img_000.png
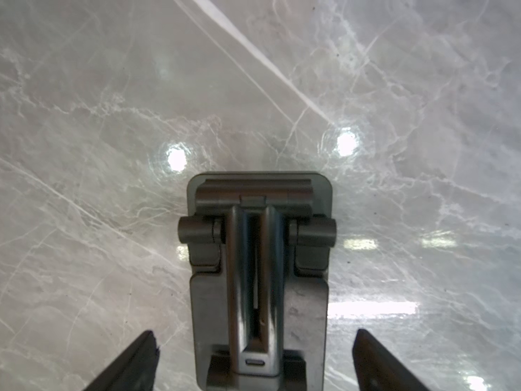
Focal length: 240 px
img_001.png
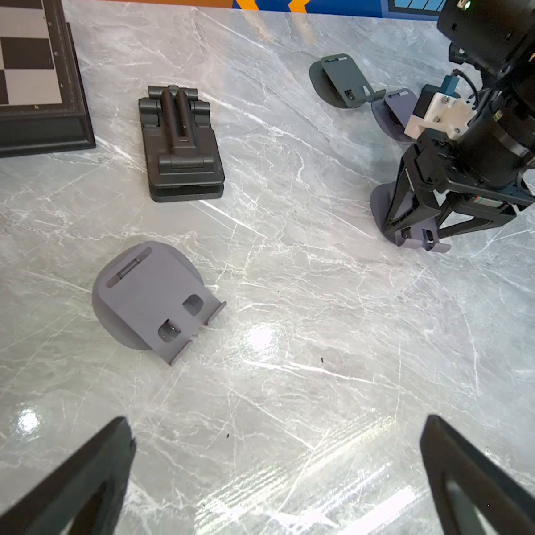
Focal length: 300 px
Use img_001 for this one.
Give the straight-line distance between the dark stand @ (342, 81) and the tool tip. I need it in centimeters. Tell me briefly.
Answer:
About 41.4 centimeters.
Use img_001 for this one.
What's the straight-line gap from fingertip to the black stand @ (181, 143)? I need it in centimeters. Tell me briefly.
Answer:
24.9 centimeters.
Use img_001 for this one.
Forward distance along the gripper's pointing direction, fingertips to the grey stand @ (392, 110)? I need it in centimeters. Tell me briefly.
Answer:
38.2 centimeters in the pointing direction.
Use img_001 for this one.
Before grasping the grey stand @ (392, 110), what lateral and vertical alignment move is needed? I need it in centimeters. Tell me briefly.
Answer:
Translate 15.3 centimeters to the right and 7.7 centimeters up.
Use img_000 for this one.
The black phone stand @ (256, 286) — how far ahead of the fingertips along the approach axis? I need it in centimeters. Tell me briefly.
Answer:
Something like 1.7 centimeters.
